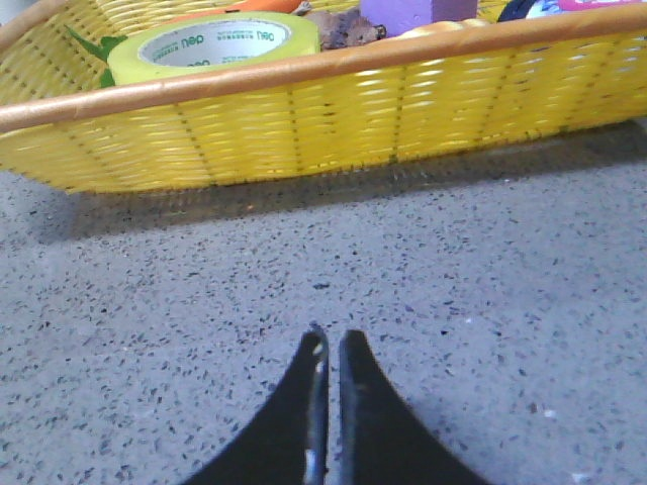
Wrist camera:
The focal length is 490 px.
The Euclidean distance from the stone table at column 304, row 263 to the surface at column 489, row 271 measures 0.073 meters.
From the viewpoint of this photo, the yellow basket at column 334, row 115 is 0.210 meters away.
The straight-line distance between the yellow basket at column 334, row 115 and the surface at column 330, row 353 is 0.133 meters.
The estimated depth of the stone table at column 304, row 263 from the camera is 0.203 meters.
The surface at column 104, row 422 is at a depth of 0.154 meters.
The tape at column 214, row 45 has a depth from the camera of 0.304 meters.
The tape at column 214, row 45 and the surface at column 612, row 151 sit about 0.229 meters from each other.
